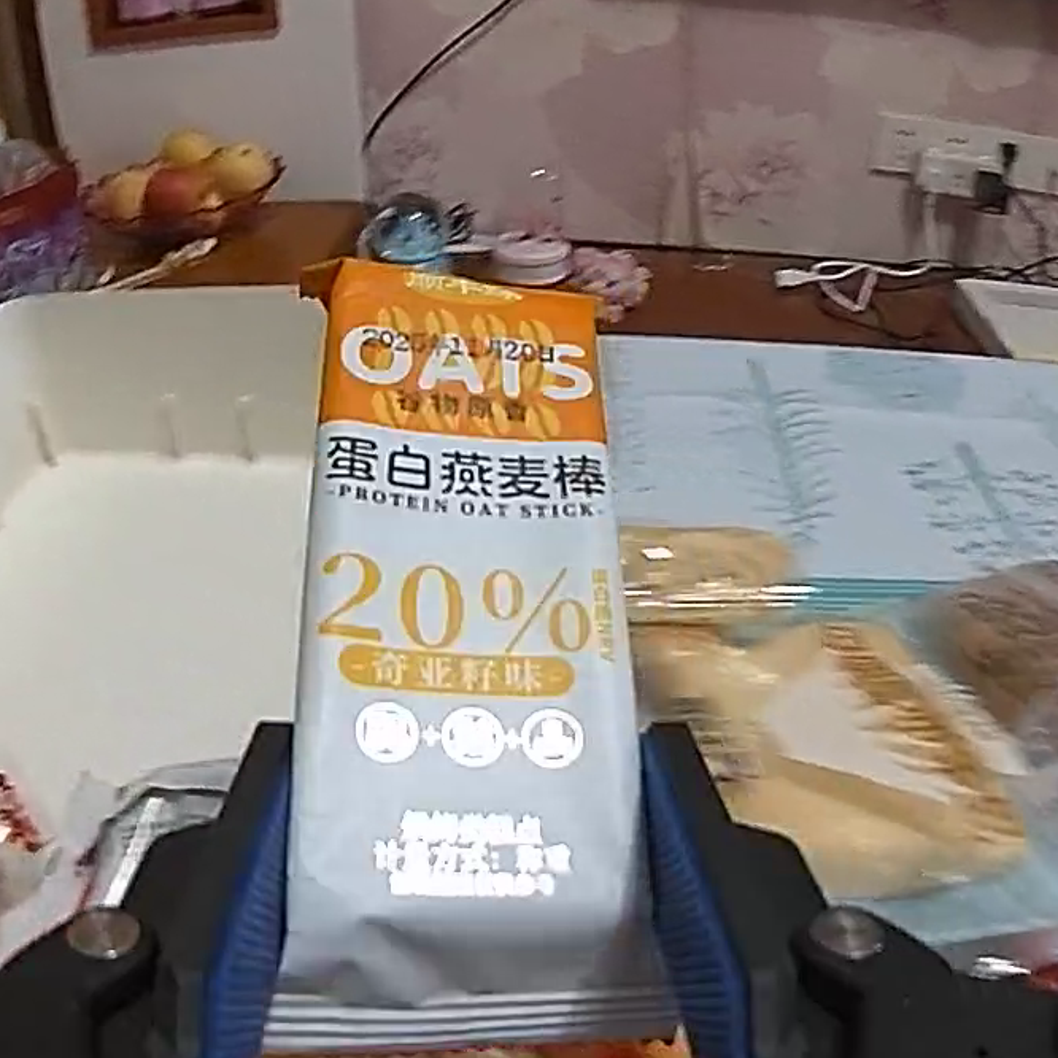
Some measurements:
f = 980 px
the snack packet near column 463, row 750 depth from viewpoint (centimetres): 10
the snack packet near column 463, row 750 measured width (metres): 0.04
